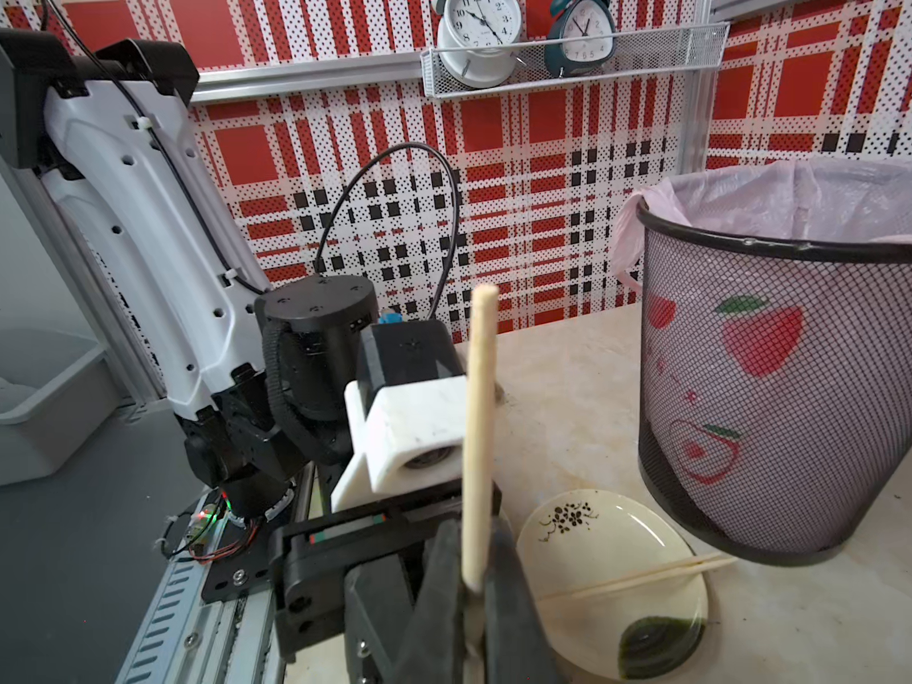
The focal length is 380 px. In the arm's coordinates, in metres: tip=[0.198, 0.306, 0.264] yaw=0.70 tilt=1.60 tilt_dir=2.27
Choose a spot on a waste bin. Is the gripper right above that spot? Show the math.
Waste bin: pixel (806, 385)
Spot straight below the gripper: below the image
Gap right in the image ~ 0.218 m
Gap up in the image ~ 0.155 m
Image right, in the arm's axes = (cos(yaw), sin(yaw)) = (cos(0.70), sin(0.70)) = (0.765, 0.644)
Image up, in the arm's axes = (-sin(yaw), cos(yaw)) = (-0.644, 0.765)
Move = gap right * image right + gap up * image up = 0.218 * (0.765, 0.644) + 0.155 * (-0.644, 0.765) = (0.067, 0.259) m
Goal = tip + move = (0.198, 0.306) + (0.067, 0.259) = (0.265, 0.565) m
Distance to move = sqrt(0.067**2 + 0.259**2) = 0.268 m
Lined up (within 0.02 m)? 0.268 >= 0.02, so no
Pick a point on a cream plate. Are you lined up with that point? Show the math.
Cream plate: pixel (600, 533)
Spot straight below the gripper: below the image
Gap right in the image ~ 0.109 m
Gap up in the image ~ 0.199 m
Image right, in the arm's axes = (cos(yaw), sin(yaw)) = (cos(0.70), sin(0.70)) = (0.765, 0.644)
Image up, in the arm's axes = (-sin(yaw), cos(yaw)) = (-0.644, 0.765)
Move = gap right * image right + gap up * image up = 0.109 * (0.765, 0.644) + 0.199 * (-0.644, 0.765) = (-0.045, 0.222) m
Goal = tip + move = (0.198, 0.306) + (-0.045, 0.222) = (0.153, 0.528) m
Distance to move = sqrt((-0.045)**2 + 0.222**2) = 0.227 m
Lined up (within 0.02 m)? 0.227 >= 0.02, so no
